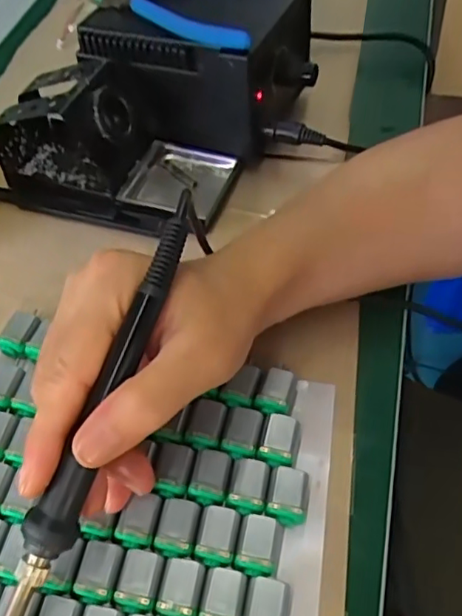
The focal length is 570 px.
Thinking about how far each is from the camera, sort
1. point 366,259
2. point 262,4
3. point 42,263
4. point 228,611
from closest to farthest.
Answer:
point 228,611 → point 366,259 → point 42,263 → point 262,4

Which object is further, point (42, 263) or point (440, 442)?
point (440, 442)

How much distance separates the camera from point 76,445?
0.208 metres

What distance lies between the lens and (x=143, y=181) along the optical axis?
42.8 centimetres

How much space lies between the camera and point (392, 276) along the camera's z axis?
1.099 feet

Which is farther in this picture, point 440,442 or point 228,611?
point 440,442

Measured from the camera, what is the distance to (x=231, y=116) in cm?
40.9

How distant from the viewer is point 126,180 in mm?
420

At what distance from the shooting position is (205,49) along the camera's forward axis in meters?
0.383

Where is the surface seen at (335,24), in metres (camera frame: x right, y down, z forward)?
(0.119, -0.324, 0.693)

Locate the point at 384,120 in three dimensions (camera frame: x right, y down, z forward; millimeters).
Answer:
(148, -180, 579)

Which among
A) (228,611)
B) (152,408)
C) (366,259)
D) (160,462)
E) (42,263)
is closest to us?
(152,408)

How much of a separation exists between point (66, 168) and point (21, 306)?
0.136 m

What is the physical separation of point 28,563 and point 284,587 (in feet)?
0.365

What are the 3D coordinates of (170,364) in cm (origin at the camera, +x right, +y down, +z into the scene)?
(-2.4, 2.2, 22.0)

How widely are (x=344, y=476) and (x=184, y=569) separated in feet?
0.313

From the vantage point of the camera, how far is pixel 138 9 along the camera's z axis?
41.3 centimetres

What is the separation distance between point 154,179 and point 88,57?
0.311ft

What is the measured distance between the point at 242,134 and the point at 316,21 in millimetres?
338

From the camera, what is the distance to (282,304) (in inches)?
11.85

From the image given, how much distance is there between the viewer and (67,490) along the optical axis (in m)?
0.217

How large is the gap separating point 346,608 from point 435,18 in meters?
0.770

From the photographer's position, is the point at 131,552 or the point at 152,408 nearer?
the point at 152,408
